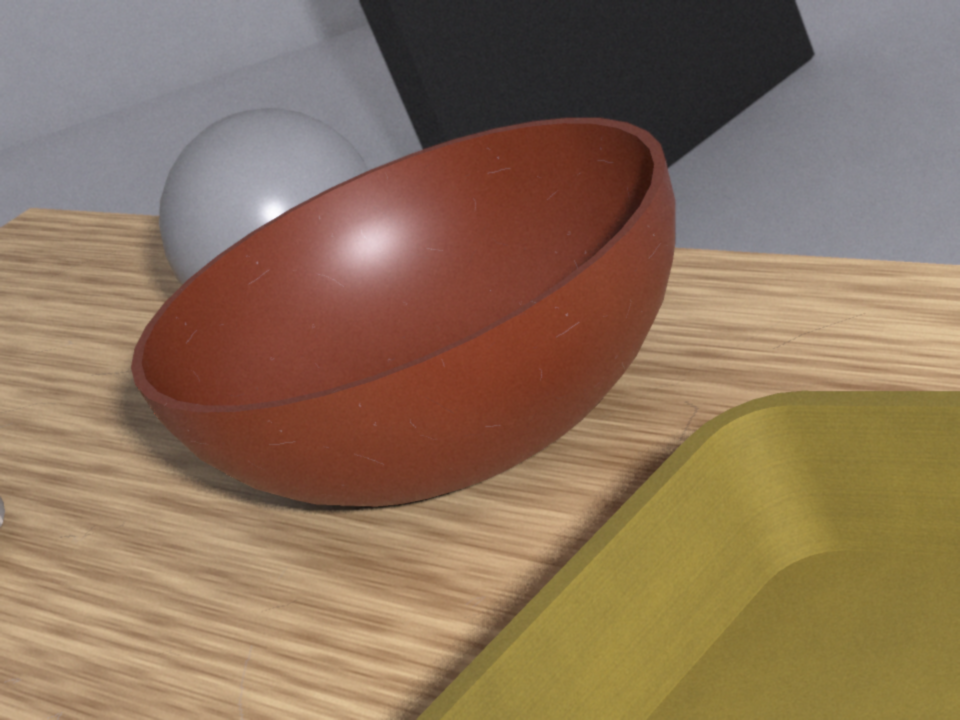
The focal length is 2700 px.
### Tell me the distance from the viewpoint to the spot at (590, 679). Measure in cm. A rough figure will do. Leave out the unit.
54

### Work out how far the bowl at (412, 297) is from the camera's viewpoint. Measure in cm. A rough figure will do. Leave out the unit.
75

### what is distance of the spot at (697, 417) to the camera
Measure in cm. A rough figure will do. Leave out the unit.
67

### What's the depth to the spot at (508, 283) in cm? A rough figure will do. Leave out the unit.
75

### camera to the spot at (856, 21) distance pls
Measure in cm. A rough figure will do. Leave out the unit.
279

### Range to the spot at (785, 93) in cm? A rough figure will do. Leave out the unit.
268

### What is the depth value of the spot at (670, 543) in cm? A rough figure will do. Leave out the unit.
55

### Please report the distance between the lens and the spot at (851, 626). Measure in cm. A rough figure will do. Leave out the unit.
55

